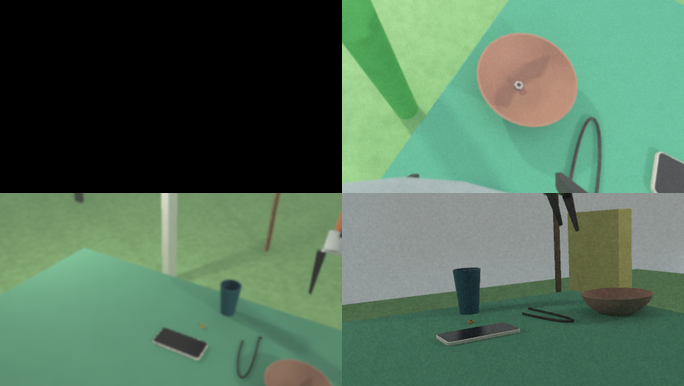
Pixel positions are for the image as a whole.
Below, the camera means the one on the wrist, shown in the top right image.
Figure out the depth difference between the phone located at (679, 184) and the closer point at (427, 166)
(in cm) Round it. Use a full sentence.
How much farther the phone located at (679, 184) is than the point at (427, 166) from the camera: 7 cm.
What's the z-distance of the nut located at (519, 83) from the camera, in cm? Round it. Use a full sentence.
In camera coordinates, the nut located at (519, 83) has a depth of 39 cm.
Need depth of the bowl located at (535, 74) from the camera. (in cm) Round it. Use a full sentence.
The distance between the lens and the bowl located at (535, 74) is 41 cm.
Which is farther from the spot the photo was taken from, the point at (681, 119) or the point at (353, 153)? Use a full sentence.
Of the pair the point at (681, 119) and the point at (353, 153), the one farther out is the point at (353, 153).
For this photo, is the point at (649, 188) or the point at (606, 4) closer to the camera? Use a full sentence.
Comparing the point at (649, 188) with the point at (606, 4), the nearer to the camera is the point at (649, 188).
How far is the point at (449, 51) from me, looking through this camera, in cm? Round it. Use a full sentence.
The point at (449, 51) has a depth from the camera of 111 cm.
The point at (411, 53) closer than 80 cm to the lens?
No
